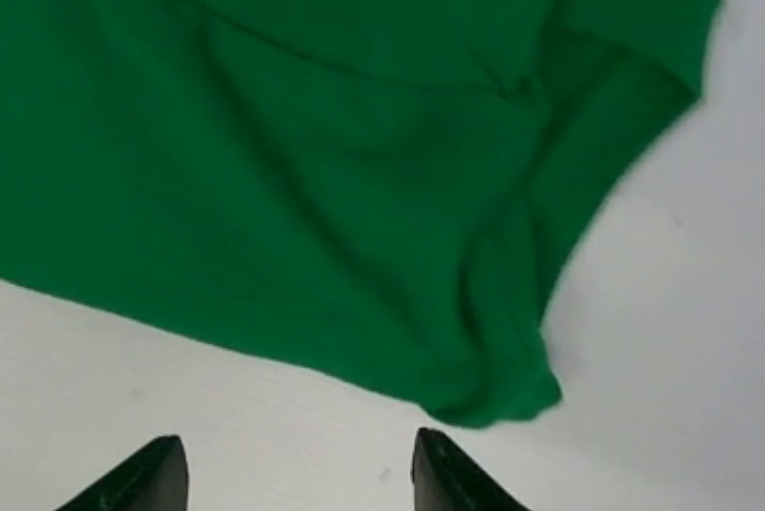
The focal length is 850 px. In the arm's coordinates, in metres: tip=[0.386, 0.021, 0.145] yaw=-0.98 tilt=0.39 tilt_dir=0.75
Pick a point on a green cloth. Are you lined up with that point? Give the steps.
Green cloth: at (178, 56)
Spot straight below the gripper: (333, 237)
Gap right in the picture ≈ -0.041 m
Gap up in the picture ≈ 0.049 m
Picture right, in the arm's axes = (cos(yaw), sin(yaw)) = (cos(-0.98), sin(-0.98)) = (0.557, -0.830)
Picture up, in the arm's axes = (-sin(yaw), cos(yaw)) = (0.830, 0.557)
Move = gap right × picture right + gap up × picture up = -0.041 × (0.557, -0.830) + 0.049 × (0.830, 0.557) = (0.018, 0.061) m
Target = tip + move = (0.386, 0.021) + (0.018, 0.061) = (0.404, 0.082) m
Distance to move = √(0.018² + 0.061²) = 0.064 m
Lined up (within 0.02 m)? 0.064 ≥ 0.02, so no
